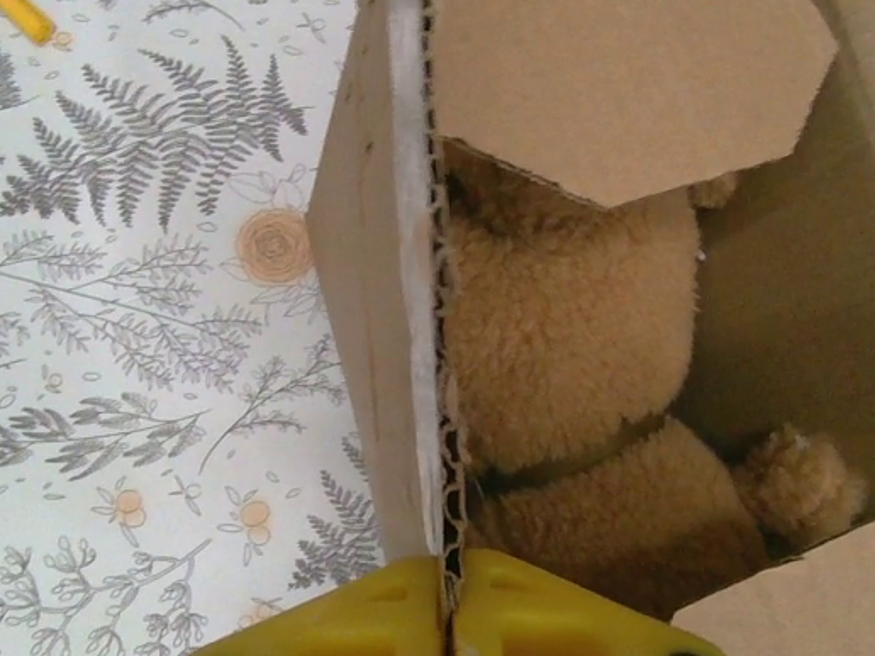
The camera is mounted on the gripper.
In order to be centred horizontally, the yellow-capped pen at 12,4 would have to be shifted to the right.
The side of the image the yellow-capped pen at 12,4 must move toward to reach the plush toy at 592,487 is the right.
Relative to the yellow-capped pen at 12,4, the plush toy at 592,487 in camera depth is closer.
For the yellow-capped pen at 12,4 versus the plush toy at 592,487 in the camera frame, the vertical direction is up.
